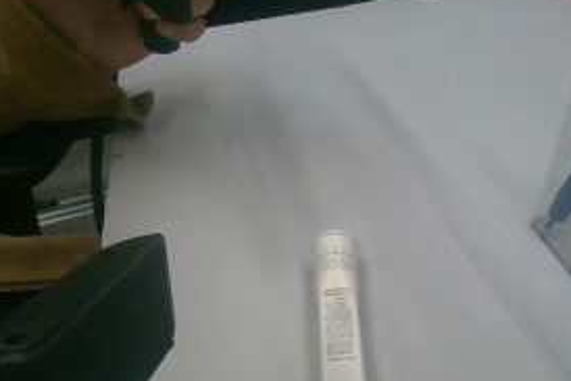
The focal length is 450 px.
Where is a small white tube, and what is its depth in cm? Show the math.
Pixel: (342, 377)
Edge pixels: (319, 319), (357, 317)
Span in the image = sqrt((357 - 319)^2 + (319 - 317)^2) = 38 px
Physical span: about 1.8 cm
Depth = focal length * physical span / span in the image = 450 * 1.8 / 38 = 21.3 cm
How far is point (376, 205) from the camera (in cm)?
29.8
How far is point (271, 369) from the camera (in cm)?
22.2
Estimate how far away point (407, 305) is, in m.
0.244
